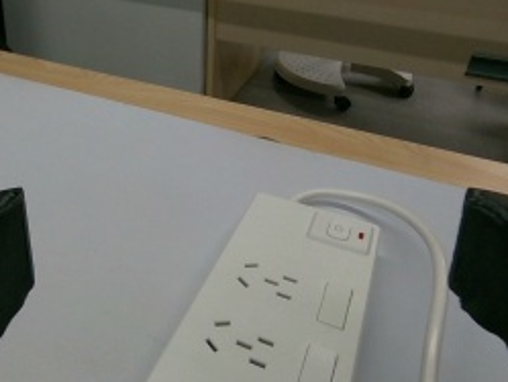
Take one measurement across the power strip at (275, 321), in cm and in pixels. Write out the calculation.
Real span: about 8.5 cm
Endpoints: (191, 305), (360, 337)
Span in pixels = sqrt((360 - 191)^2 + (337 - 305)^2) = 172 px
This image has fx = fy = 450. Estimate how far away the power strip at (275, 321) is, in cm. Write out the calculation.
Depth = focal length * real span / span in pixels = 450 * 8.5 / 172 = 22.2 cm
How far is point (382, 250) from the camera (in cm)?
30.4
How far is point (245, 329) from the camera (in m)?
0.221
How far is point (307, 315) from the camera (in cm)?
22.8
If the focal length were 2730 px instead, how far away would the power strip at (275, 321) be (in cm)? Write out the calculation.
Depth = focal length * real span / span in pixels = 2730 * 8.5 / 172 = 134.9 cm
